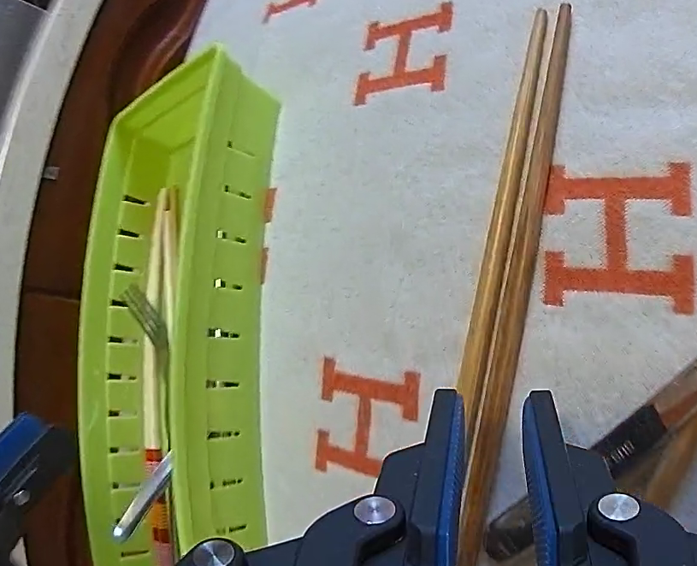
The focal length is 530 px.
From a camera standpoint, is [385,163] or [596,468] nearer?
[596,468]

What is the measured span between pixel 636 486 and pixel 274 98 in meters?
0.237

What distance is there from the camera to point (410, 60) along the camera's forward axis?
0.204m

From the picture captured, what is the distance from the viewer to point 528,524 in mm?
140

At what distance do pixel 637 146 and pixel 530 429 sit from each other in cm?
9.5

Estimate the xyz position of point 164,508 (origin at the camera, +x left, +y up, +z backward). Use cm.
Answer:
(11.3, -12.6, -27.3)

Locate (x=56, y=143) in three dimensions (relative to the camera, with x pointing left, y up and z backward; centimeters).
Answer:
(25.2, 11.1, -38.2)

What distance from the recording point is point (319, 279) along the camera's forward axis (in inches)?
8.52

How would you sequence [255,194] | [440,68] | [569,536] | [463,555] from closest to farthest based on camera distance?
[569,536] → [463,555] → [440,68] → [255,194]

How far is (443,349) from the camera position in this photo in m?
0.172

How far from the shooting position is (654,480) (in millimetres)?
118

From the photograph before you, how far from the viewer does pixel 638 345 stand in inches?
5.14

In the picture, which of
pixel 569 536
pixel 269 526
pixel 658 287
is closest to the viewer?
pixel 569 536

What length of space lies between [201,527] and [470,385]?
0.126 m

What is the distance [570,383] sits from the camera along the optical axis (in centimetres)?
14.2

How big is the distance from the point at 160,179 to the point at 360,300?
7.23 inches

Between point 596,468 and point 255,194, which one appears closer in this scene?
point 596,468

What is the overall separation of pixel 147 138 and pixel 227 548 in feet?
0.941

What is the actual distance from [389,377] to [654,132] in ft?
0.400

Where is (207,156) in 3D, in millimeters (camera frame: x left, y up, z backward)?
(63, 53, -217)

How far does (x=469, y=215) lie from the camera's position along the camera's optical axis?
174mm

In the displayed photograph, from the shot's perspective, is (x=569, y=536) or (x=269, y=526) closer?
(x=569, y=536)

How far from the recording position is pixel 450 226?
7.02 inches
